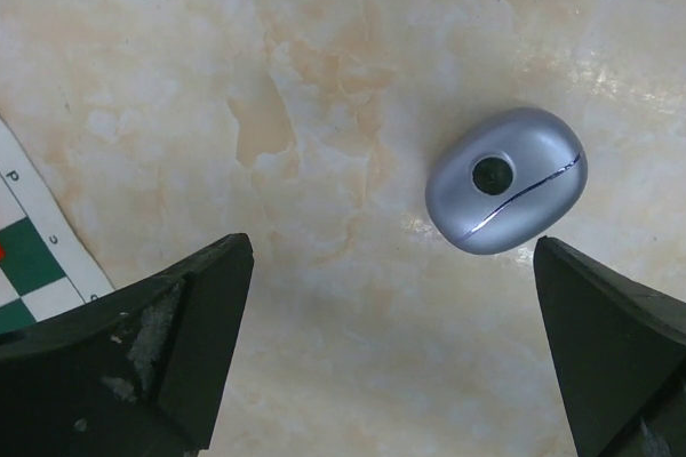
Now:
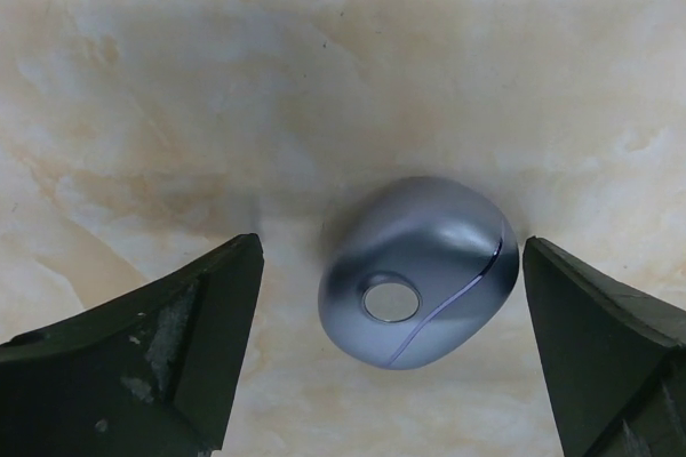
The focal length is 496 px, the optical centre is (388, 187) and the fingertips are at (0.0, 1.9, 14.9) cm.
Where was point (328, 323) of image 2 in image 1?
[435, 190]
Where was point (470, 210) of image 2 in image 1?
[562, 129]
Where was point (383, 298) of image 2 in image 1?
[487, 170]
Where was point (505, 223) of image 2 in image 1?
[583, 151]
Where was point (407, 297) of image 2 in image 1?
[504, 173]
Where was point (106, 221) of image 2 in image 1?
[293, 83]
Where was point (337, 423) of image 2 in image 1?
[376, 335]
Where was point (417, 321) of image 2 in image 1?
[504, 199]
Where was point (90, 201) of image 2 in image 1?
[291, 65]
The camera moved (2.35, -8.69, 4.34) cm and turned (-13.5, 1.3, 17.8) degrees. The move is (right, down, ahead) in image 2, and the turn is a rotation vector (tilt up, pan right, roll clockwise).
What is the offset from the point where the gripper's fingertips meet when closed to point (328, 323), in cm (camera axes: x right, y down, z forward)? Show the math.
Match in image 1: (435, 190)
Lens distortion: small
With the camera's turn undone = (435, 190) rotated by (13.5, -1.3, -17.8) degrees = (405, 60)
Shift in y = 60 - 323 = -263 px
Pixels from centre = 60 - 187 = -127 px
Depth = (focal length * move down - pixels from centre * move ahead) / shift = (496 * (-8.69) - (-127) * 4.34) / (-263) = (-4310.24 - (-551.18)) / (-263) = -3759.06 / (-263) = 14.3 cm
Right of the camera = (x - centre x) * depth / focal length = (328 - 388) * 14.3 / 496 = -1.7 cm
Down from the camera = (y - centre y) * depth / focal length = (323 - 187) * 14.3 / 496 = 3.9 cm
Offset = (right, down, depth) - fingertips = (-1.7, 3.9, 14.3) - (0.0, 1.9, 14.9) = (-1.7, 2.0, -0.6) cm
Would the fingertips close on that exact spot? yes
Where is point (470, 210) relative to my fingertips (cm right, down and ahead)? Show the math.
Match in image 1: (562, 129)
Lens distortion: small
With the camera's turn undone = (562, 129) rotated by (13.5, -1.3, -17.8) degrees = (515, -46)
Shift in y = -46 - 210 = -256 px
Pixels from centre = -46 - 187 = -233 px
Depth = (focal length * move down - pixels from centre * move ahead) / shift = (496 * (-8.69) - (-233) * 4.34) / (-256) = (-4310.24 - (-1011.22)) / (-256) = -3299.02 / (-256) = 12.9 cm
Right of the camera = (x - centre x) * depth / focal length = (470 - 388) * 12.9 / 496 = 2.1 cm
Down from the camera = (y - centre y) * depth / focal length = (210 - 187) * 12.9 / 496 = 0.6 cm
Offset = (right, down, depth) - fingertips = (2.1, 0.6, 12.9) - (0.0, 1.9, 14.9) = (2.1, -1.3, -2.0) cm
Would the fingertips close on that exact spot? no
